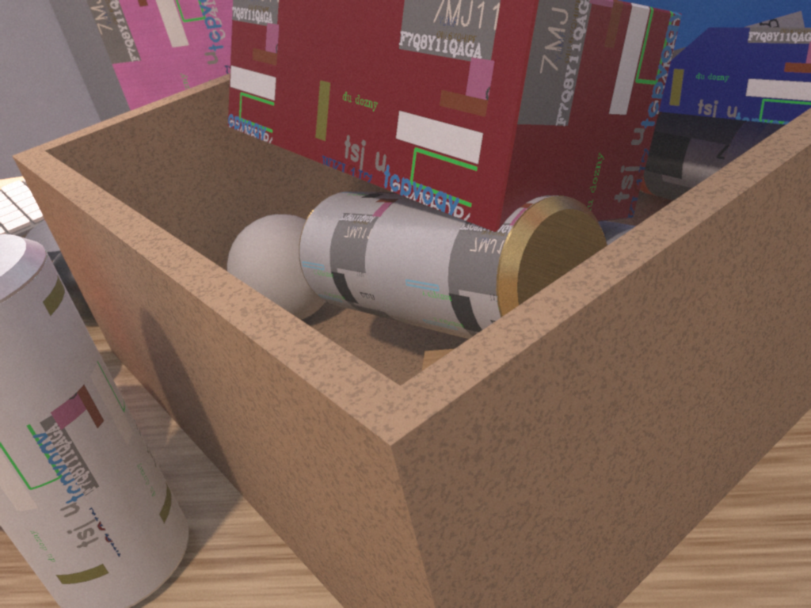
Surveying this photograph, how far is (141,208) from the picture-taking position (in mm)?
392

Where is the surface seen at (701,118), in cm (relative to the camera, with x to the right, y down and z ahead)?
(15.8, -9.9, 39.6)

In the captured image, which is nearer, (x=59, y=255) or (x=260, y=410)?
(x=260, y=410)

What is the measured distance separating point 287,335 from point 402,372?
173mm

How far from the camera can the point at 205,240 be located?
1.381 ft

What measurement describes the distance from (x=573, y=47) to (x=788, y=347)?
126mm

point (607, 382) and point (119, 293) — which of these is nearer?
point (607, 382)

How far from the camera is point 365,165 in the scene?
28.0cm

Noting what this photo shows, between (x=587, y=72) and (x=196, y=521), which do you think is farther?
(x=196, y=521)

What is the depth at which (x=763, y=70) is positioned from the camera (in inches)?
12.10

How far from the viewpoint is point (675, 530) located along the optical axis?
0.802ft

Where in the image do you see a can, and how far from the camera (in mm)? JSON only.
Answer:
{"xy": [439, 257], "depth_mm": 250}

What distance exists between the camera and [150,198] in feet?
1.29

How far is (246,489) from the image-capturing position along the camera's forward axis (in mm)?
292

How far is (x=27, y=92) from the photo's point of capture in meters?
2.69

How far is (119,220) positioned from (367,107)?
9.8cm

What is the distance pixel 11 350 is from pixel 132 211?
75mm

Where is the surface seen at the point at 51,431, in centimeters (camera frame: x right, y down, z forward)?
(-10.7, 3.9, 22.5)
